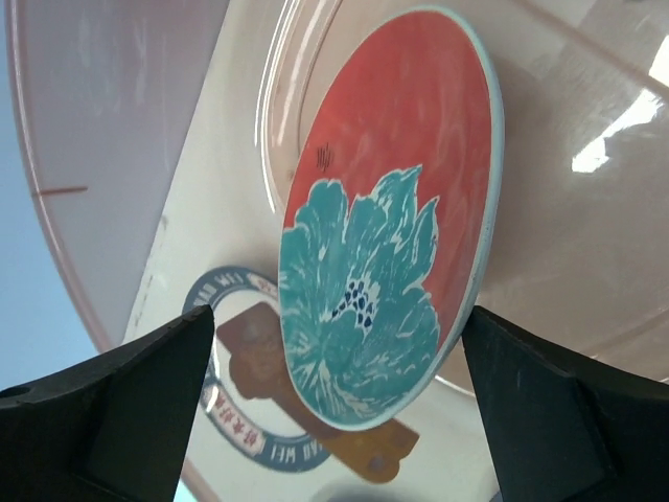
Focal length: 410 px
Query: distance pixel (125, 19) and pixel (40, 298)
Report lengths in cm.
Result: 26.8 cm
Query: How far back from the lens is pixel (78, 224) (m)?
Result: 0.239 m
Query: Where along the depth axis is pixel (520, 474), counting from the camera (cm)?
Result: 10.2 cm
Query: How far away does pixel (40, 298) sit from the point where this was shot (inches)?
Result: 15.1 in
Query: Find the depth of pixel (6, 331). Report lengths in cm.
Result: 38.4 cm
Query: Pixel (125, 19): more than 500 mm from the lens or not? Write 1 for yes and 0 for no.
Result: 0
